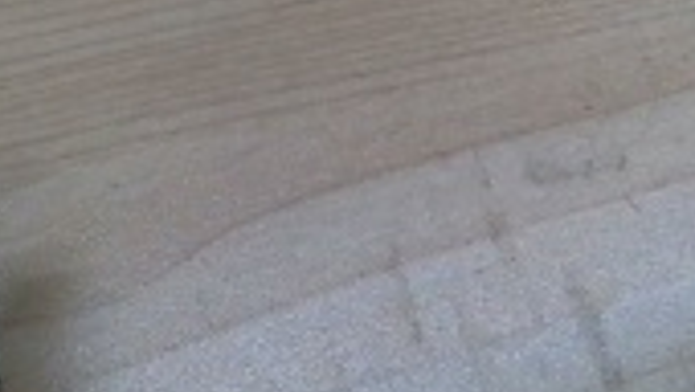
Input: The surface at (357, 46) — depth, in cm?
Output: Maybe 12 centimeters.
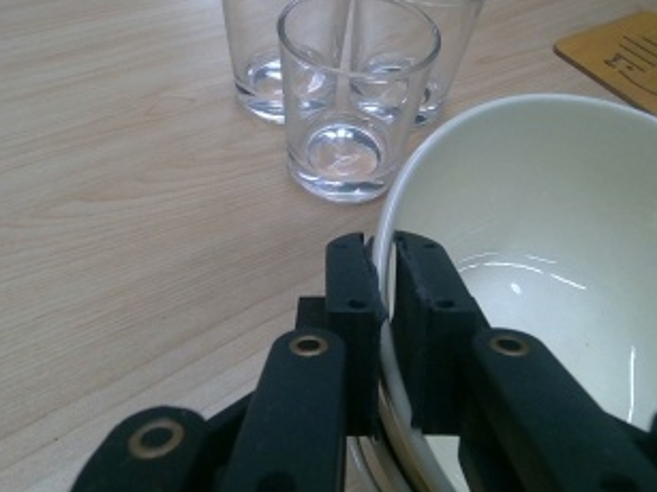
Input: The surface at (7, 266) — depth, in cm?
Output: Maybe 22 centimeters.
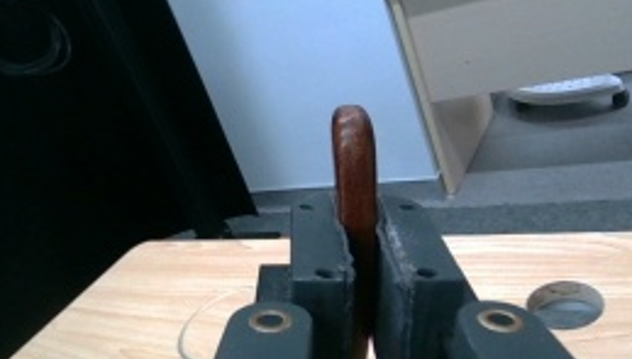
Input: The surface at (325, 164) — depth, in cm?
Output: Maybe 184 centimeters.
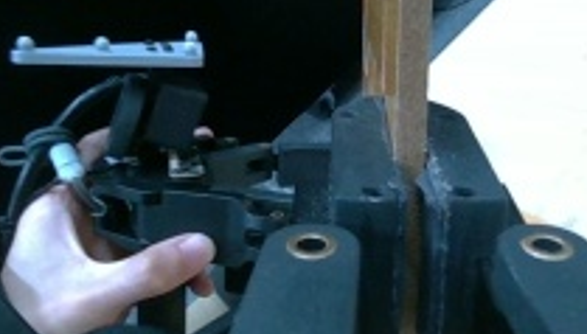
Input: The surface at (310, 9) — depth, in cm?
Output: Maybe 133 centimeters.
